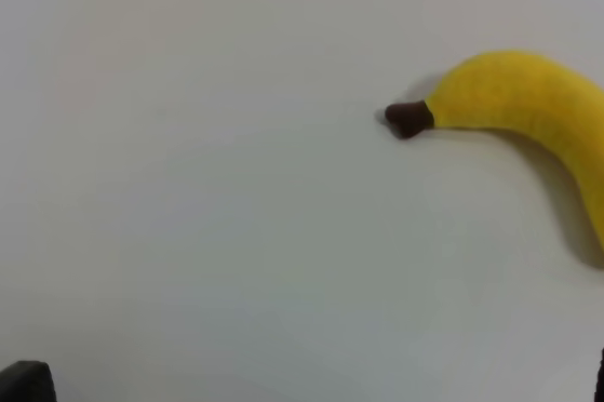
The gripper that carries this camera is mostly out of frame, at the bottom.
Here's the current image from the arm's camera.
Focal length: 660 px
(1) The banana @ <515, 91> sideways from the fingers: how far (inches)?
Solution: 5.1 in to the right.
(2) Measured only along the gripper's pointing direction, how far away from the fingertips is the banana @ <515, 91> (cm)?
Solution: 31.3 cm more.
